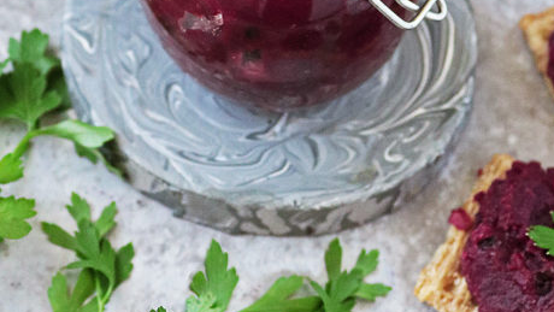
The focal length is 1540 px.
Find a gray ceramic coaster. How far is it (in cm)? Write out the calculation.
Position in the image: (251, 143)
Edges: (66, 75), (446, 151)
Apparent span = √((446 − 66)² + (151 − 75)²) = 388 px
Physical span ≈ 9.9 cm
Depth = focal length × physical span / apparent span = 1540 × 9.9 / 388 = 39.3 cm
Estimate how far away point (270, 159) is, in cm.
39.0
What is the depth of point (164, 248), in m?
0.394
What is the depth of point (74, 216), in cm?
38.9
